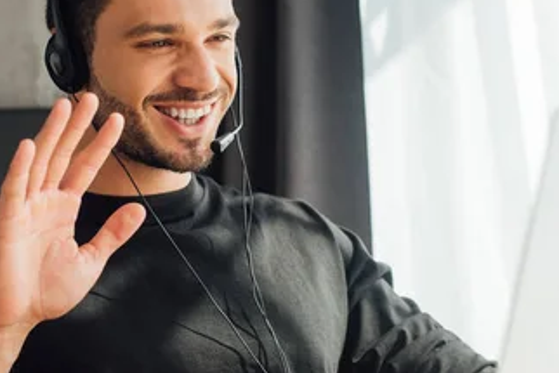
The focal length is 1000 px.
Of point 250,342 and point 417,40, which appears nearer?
point 250,342

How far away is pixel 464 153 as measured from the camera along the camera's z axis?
1626 mm

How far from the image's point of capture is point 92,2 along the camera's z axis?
4.36 ft

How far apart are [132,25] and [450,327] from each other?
72cm

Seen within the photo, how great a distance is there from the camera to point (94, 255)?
3.06 feet

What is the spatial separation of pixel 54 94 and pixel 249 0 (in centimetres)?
52

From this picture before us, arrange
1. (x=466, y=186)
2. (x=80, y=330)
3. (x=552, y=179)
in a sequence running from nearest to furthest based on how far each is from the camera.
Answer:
1. (x=552, y=179)
2. (x=80, y=330)
3. (x=466, y=186)

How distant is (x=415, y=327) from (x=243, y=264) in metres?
0.23

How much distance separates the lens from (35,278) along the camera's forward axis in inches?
33.4

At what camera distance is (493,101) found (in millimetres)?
1524

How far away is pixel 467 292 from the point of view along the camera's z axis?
1610 millimetres

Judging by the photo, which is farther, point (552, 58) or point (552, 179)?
point (552, 58)

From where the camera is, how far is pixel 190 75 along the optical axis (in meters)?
1.32

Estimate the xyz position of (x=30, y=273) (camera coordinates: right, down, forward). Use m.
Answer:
(-0.21, 0.07, 0.84)

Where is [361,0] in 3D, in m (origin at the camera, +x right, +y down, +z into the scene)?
(0.16, -0.37, 1.97)

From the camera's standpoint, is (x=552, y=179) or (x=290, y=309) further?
(x=290, y=309)

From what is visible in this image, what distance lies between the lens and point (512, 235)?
1.50 metres

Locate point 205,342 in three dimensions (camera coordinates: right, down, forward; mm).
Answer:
(-87, 184, 1179)

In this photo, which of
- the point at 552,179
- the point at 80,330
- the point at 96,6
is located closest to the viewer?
the point at 552,179

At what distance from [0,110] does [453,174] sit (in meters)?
1.09

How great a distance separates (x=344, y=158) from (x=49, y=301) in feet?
3.86

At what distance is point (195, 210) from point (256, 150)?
840 millimetres

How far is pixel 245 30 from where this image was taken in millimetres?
2164
